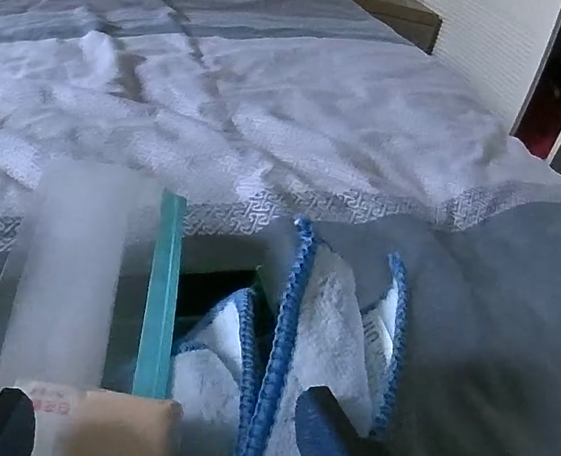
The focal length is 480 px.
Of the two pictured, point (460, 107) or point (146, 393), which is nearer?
point (146, 393)

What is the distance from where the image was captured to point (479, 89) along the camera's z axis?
1.35 meters

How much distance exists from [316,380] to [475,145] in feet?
1.22

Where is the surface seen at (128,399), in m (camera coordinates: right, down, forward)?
(-0.043, 0.049, 0.130)

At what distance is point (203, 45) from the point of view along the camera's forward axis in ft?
1.62

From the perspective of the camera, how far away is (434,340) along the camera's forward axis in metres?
0.25

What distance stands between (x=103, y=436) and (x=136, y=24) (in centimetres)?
50.5

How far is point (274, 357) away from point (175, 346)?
2.48 inches

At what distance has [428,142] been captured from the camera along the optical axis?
417 mm

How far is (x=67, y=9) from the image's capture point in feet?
1.78

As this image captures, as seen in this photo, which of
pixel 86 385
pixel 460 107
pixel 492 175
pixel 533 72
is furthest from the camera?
pixel 533 72

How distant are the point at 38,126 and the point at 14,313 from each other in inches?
7.52

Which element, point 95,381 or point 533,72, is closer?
point 95,381

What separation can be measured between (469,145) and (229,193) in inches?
9.98

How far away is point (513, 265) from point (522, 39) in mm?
1141

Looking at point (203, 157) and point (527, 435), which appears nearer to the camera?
point (527, 435)

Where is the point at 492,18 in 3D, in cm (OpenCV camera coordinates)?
(65.5, -61.5, 125.9)

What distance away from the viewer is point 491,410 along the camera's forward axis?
0.23 meters

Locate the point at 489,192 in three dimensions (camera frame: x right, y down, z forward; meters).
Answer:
(0.173, -0.031, 0.375)

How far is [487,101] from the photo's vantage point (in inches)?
52.33

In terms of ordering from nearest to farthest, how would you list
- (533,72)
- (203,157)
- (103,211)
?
(103,211) → (203,157) → (533,72)

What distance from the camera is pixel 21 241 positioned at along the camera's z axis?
18.3 centimetres

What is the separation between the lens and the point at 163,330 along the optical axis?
17.7 cm
